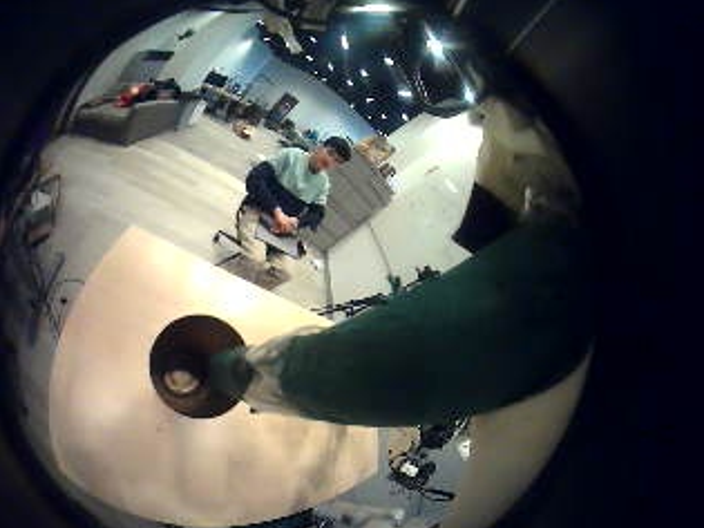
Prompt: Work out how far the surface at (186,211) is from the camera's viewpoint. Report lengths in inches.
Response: 38 in

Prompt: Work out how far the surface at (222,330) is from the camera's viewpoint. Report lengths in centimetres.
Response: 14 cm

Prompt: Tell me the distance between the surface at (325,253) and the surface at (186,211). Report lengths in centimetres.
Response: 193 cm

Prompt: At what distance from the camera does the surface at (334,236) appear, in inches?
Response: 97 in

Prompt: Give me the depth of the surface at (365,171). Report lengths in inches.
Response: 75 in

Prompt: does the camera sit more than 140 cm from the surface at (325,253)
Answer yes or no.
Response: Yes

